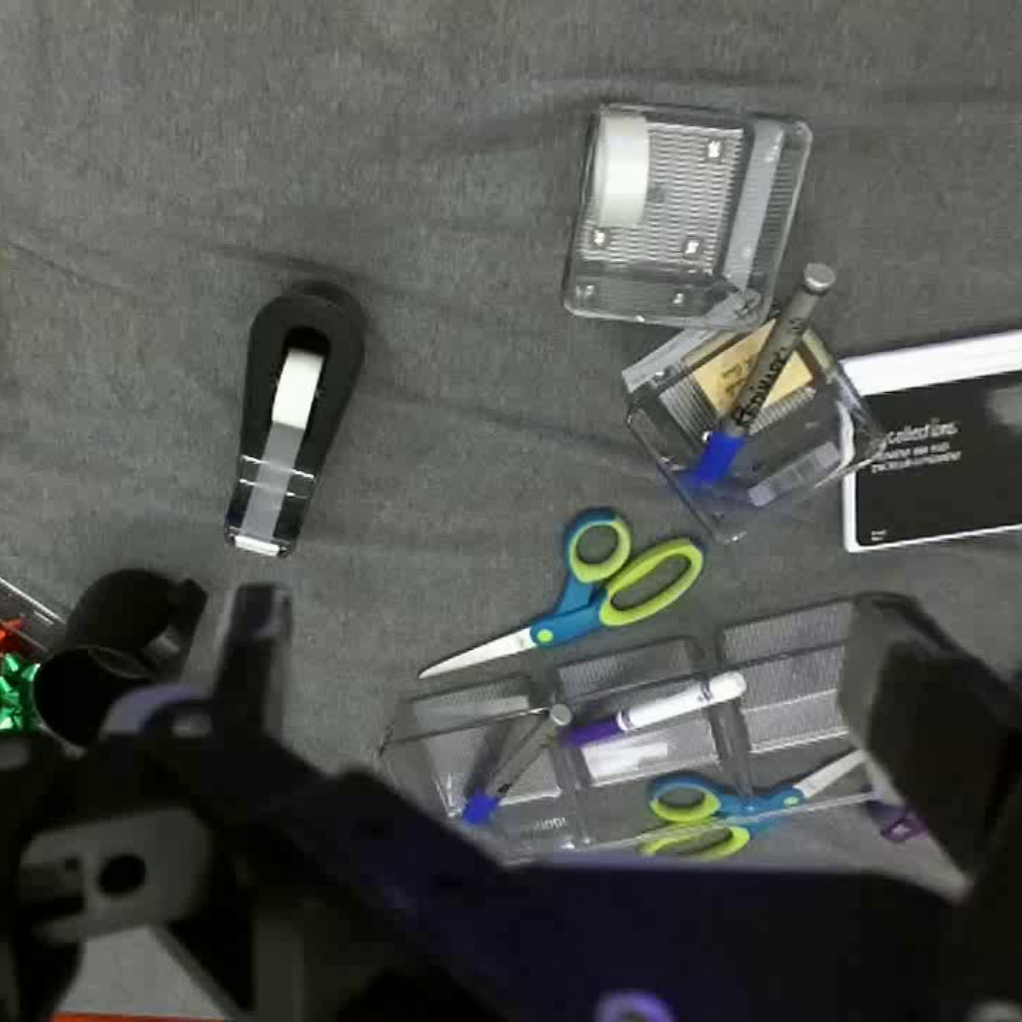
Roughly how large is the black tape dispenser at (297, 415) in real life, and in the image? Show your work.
Real size ≈ 16.2 cm
Opposite edges: (279, 555), (314, 284)
Size in the image = √((314 - 279)² + (555 - 284)²) = 273 px
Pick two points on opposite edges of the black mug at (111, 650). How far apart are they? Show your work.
Real size ≈ 6.5 cm
Opposite edges: (69, 625), (160, 680)
Size in the image = √((160 - 69)² + (680 - 625)²) = 106 px
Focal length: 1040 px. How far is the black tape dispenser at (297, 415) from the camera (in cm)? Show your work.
Depth = focal length × real size / size in the image = 1040 × 16.2 / 273 = 61.7 cm
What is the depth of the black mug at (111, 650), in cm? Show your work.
Depth = focal length × real size / size in the image = 1040 × 6.5 / 106 = 63.8 cm
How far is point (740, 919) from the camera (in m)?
0.09
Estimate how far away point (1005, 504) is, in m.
0.62
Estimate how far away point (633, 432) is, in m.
0.63
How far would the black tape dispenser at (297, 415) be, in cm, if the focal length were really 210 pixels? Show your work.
Depth = focal length × real size / size in the image = 210 × 16.2 / 273 = 12.5 cm
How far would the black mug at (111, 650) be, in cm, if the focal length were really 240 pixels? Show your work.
Depth = focal length × real size / size in the image = 240 × 6.5 / 106 = 14.7 cm
